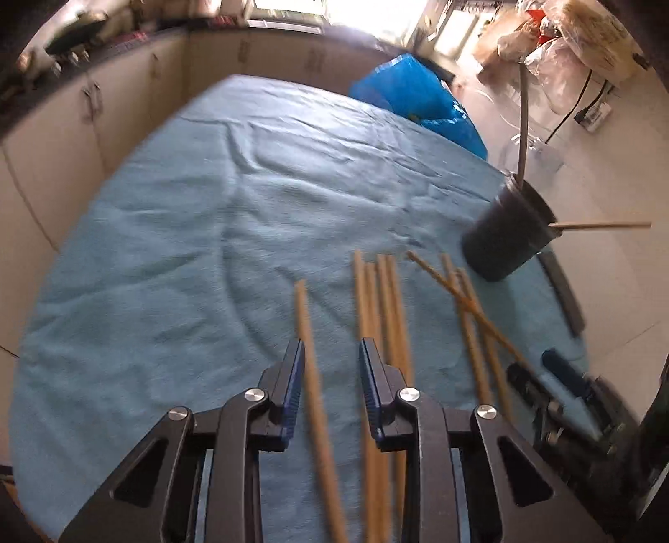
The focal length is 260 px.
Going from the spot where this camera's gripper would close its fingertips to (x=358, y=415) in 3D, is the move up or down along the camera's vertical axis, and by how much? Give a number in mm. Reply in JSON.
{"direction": "down", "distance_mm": 50}

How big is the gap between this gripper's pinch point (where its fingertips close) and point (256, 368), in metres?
0.049

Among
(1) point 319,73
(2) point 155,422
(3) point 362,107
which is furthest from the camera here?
(1) point 319,73

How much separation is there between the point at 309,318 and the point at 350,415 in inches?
2.69

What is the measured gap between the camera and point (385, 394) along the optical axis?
3.15 inches

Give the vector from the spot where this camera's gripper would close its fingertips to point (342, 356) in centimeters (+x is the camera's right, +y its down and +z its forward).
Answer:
(0.7, 1.5, 3.1)

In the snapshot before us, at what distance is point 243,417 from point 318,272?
0.134 metres

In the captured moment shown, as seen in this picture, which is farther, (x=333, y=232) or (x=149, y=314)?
(x=333, y=232)

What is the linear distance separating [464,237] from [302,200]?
183 millimetres

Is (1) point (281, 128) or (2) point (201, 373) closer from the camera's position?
(2) point (201, 373)

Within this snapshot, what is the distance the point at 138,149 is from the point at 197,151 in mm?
79

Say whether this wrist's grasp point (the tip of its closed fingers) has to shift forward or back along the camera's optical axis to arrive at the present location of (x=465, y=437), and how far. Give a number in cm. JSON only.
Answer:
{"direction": "back", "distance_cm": 6.8}

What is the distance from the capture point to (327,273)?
0.191 m

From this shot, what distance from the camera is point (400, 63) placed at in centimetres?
50.9

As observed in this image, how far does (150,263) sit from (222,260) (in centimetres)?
5.5

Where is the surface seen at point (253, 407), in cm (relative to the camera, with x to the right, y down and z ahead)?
(-2.4, 4.0, 7.0)

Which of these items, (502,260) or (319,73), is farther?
(319,73)

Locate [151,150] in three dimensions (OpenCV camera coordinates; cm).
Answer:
(-19.9, -14.3, 20.4)

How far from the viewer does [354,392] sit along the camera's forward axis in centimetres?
15.1

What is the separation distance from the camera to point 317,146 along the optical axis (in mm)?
283

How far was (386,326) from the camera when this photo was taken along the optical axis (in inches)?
7.11

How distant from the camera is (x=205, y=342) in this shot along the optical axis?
0.454 feet

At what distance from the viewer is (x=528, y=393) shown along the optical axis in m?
0.117

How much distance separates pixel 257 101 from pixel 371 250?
0.311m

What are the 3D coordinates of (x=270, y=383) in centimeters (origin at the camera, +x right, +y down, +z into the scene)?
(-2.2, 3.7, 8.5)

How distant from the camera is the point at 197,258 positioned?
164mm

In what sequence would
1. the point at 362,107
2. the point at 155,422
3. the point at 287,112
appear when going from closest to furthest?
the point at 155,422 < the point at 287,112 < the point at 362,107
